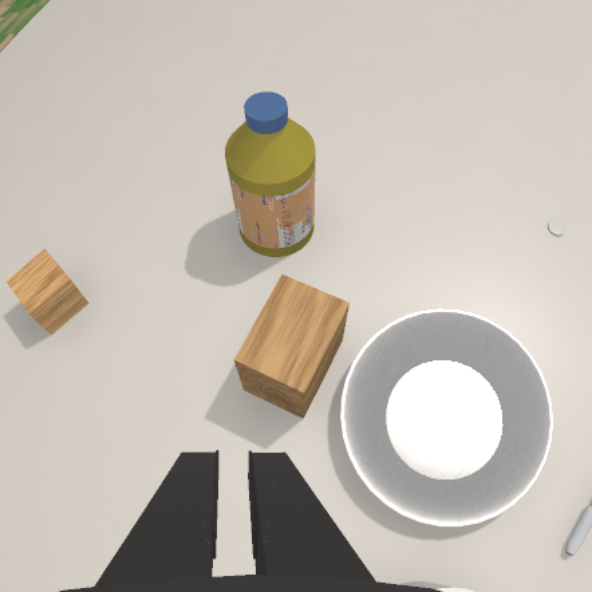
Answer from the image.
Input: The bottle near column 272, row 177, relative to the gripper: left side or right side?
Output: right
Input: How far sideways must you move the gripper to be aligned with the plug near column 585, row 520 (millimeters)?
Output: 274 right
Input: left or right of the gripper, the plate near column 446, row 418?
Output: right
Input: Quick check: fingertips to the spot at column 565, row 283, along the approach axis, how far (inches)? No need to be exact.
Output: 12
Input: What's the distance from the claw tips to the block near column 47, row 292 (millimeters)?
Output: 355
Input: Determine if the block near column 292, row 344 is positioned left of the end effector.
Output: no
